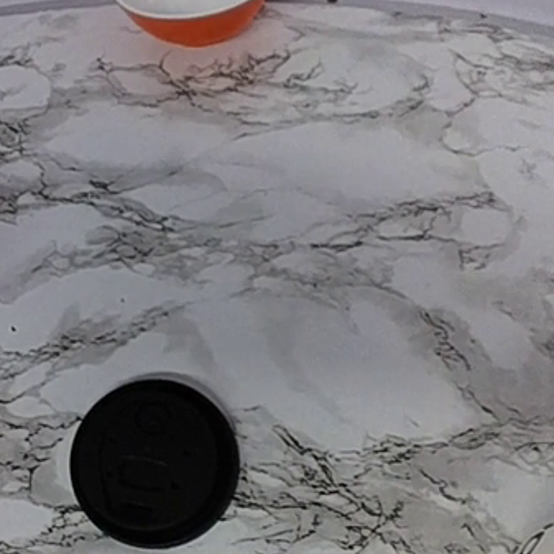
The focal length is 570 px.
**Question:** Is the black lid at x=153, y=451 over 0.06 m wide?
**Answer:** yes

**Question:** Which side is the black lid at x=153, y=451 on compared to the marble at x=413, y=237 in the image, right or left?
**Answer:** left

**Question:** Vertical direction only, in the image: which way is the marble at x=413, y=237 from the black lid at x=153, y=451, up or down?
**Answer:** up

